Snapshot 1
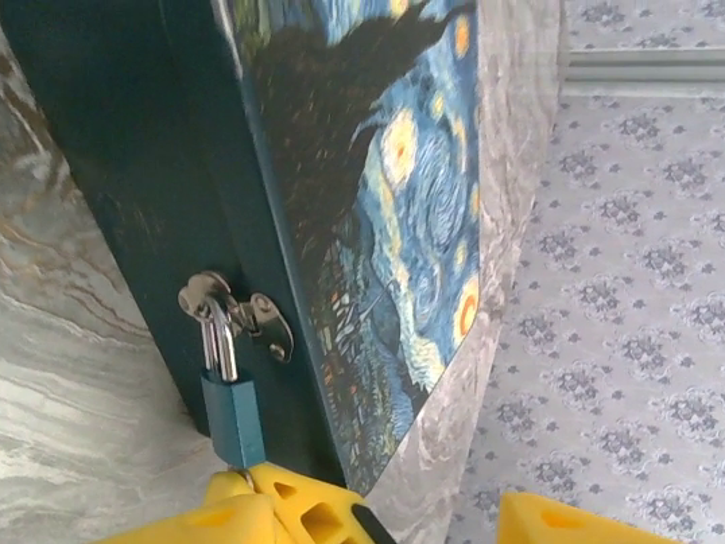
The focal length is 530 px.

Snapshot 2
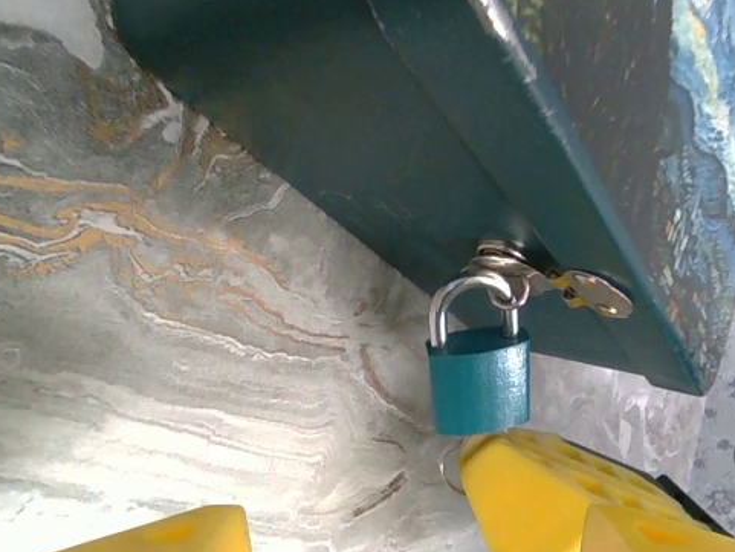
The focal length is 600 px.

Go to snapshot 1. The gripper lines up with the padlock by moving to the left.
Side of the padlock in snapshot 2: right.
